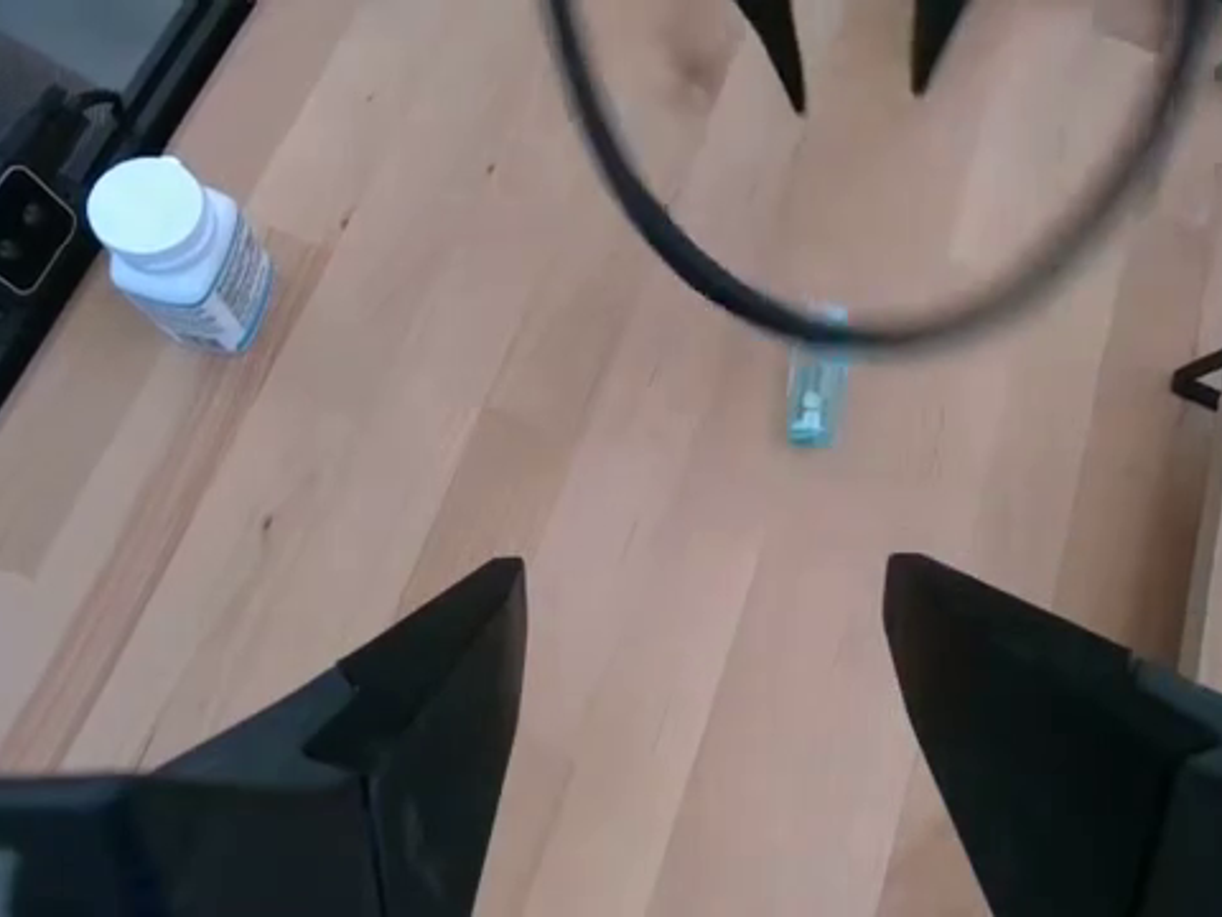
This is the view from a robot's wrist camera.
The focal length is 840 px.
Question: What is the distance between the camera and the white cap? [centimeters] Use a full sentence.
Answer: In this image, the depth of the white cap is roughly 30.1 cm.

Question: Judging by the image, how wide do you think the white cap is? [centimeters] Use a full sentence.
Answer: The real-world width of the white cap is close to 4.0 cm.

